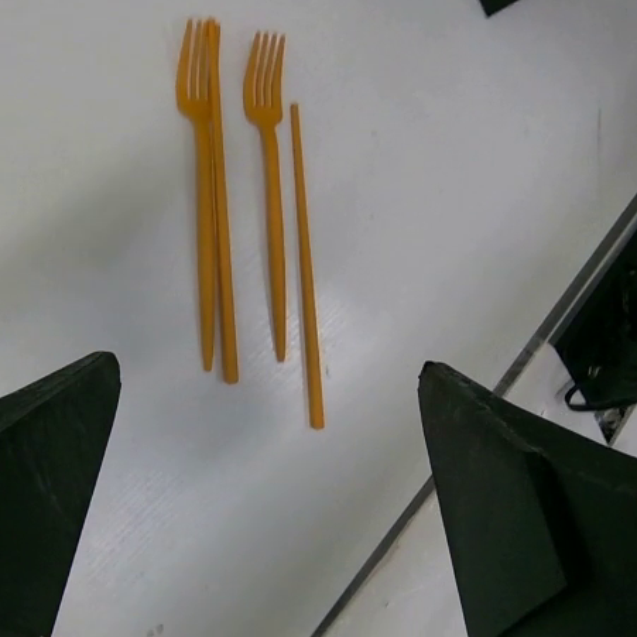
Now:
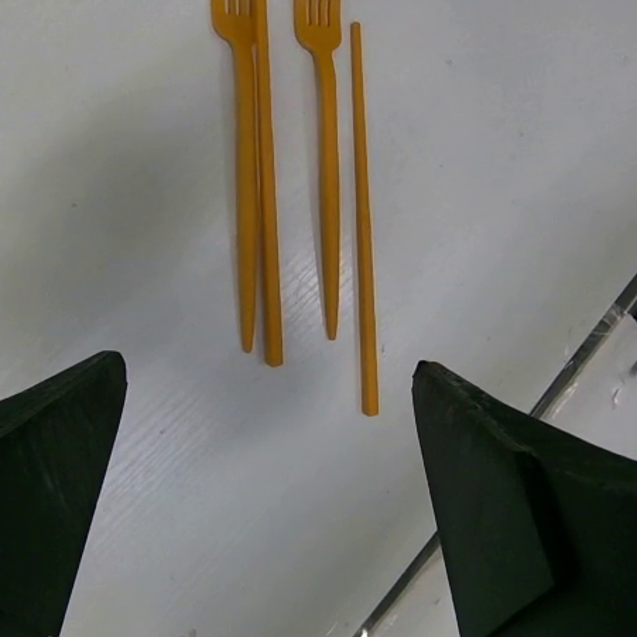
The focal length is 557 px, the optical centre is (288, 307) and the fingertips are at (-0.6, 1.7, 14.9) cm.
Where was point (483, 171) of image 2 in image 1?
[411, 223]
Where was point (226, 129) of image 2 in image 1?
[188, 188]
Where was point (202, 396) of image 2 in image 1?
[167, 410]
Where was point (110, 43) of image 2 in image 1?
[95, 121]
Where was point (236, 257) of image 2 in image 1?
[197, 292]
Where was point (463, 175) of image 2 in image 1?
[393, 226]
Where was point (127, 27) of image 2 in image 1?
[109, 110]
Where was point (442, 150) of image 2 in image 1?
[373, 205]
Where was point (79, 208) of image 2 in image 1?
[67, 251]
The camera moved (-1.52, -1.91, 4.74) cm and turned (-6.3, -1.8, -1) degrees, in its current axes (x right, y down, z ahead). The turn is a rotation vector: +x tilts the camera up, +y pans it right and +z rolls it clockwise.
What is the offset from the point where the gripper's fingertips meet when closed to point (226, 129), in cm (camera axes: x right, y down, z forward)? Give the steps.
In image 1: (188, 188)
Lens distortion: small
With the camera's turn undone = (188, 188) rotated by (6.3, 1.8, 1) degrees = (206, 121)
Disparity in x = 206 - 226 = -20 px
Pixels from centre = 206 - 288 = -82 px
Depth = (focal length * move right - pixels from centre * move ahead) / disparity = (557 * (-1.52) - (-82) * 4.74) / (-20) = (-846.64 - (-388.68)) / (-20) = -457.96 / (-20) = 22.9 cm
Right of the camera = (x - centre x) * depth / focal length = (226 - 288) * 22.9 / 557 = -2.5 cm
Down from the camera = (y - centre y) * depth / focal length = (129 - 307) * 22.9 / 557 = -7.3 cm
From the fingertips = (right, down, depth) - fingertips = (-2.5, -7.3, 22.9) - (-0.6, 1.7, 14.9) = (-1.9, -9.0, 8.0) cm
If I closed now, would that point be between the fingertips? no
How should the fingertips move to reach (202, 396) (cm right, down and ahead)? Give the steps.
In image 1: (167, 410)
Lens distortion: small
With the camera's turn undone = (167, 410) rotated by (6.3, 1.8, 1) degrees = (186, 345)
Disparity in y = 345 - 396 = -51 px
Pixels from centre = 345 - 307 = 38 px
Depth = (focal length * move down - pixels from centre * move ahead) / disparity = (557 * (-1.91) - 38 * 4.74) / (-51) = (-1063.87 - 180.12) / (-51) = -1243.99 / (-51) = 24.4 cm
Right of the camera = (x - centre x) * depth / focal length = (202 - 288) * 24.4 / 557 = -3.8 cm
Down from the camera = (y - centre y) * depth / focal length = (396 - 307) * 24.4 / 557 = 3.9 cm
From the fingertips = (right, down, depth) - fingertips = (-3.8, 3.9, 24.4) - (-0.6, 1.7, 14.9) = (-3.2, 2.2, 9.5) cm
If I closed now, would that point be between the fingertips? no
